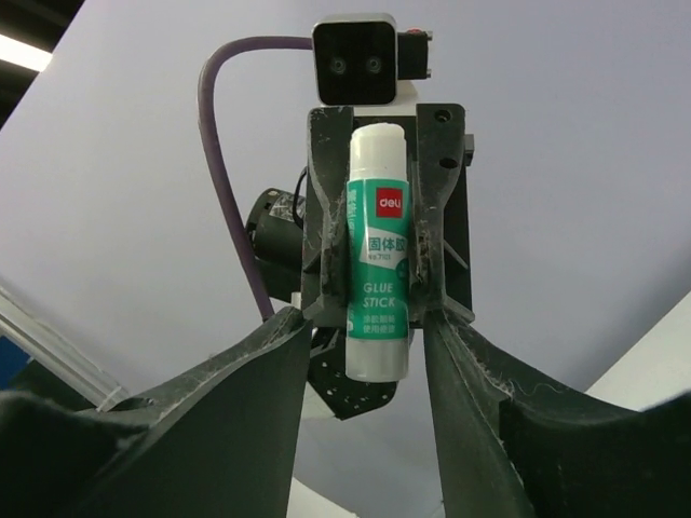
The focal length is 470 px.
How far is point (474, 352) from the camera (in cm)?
10.0
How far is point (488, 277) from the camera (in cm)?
70.8
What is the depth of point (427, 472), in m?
0.78
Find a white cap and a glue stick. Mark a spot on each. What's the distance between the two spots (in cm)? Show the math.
White cap: pixel (377, 139), depth ≈ 14.3 cm
Glue stick: pixel (377, 183), depth ≈ 14.1 cm
Offset across the image ≈ 1.4 cm
Depth offset = 14.3 - 14.1 = 0.2 cm
Straight-line distance = √(offset across the image² + depth offset²) = √(1.4² + 0.2²) = 1.4 cm
